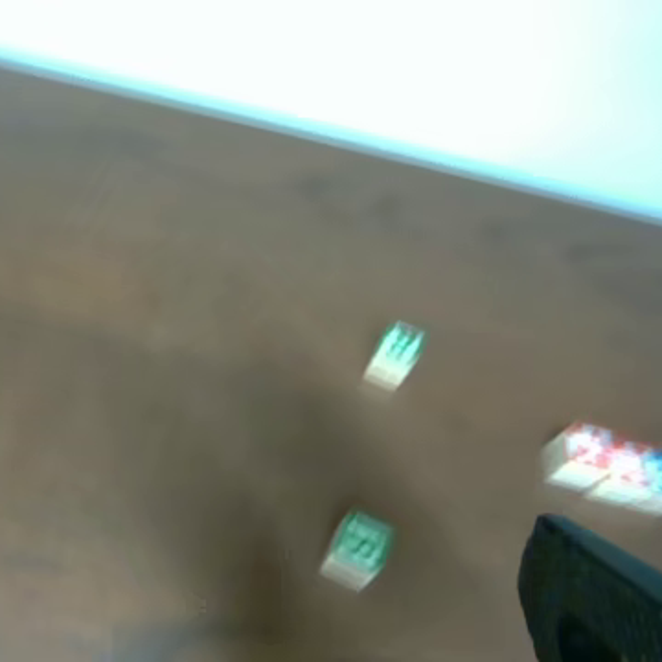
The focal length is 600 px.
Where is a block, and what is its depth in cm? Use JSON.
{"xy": [363, 536], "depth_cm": 36.9}
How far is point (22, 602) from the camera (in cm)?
35.0
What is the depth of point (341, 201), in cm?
61.4
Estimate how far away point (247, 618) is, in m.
0.360
